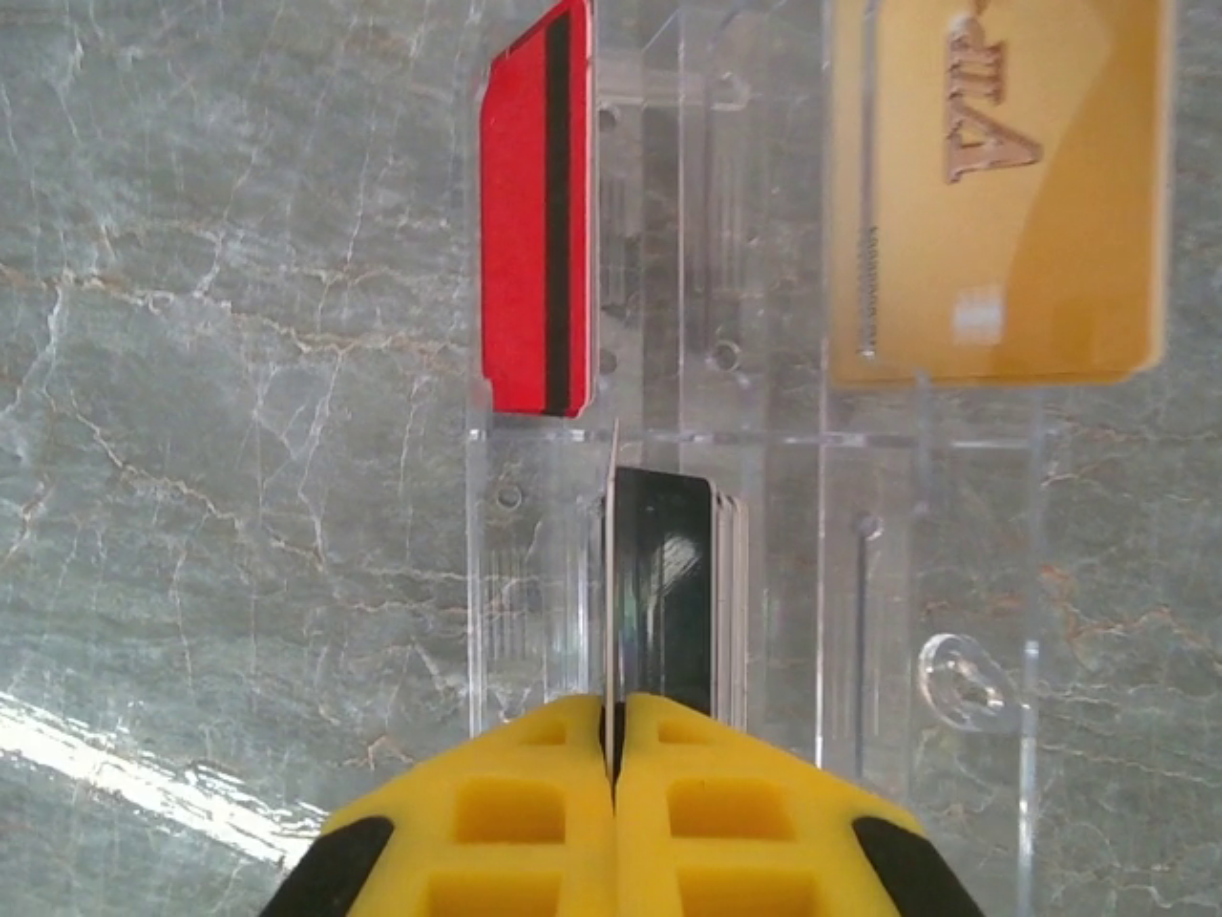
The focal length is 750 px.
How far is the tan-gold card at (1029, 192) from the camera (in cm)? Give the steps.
Physical size ≈ 5.9 cm
Edges: (829, 192), (1169, 192)
Apparent size = 1169 − 829 = 340 px
Depth = focal length × physical size ÷ apparent size = 750 × 5.9 ÷ 340 = 13.0 cm
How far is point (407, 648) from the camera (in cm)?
21.1
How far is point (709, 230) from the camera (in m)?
0.219
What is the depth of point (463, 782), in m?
0.069
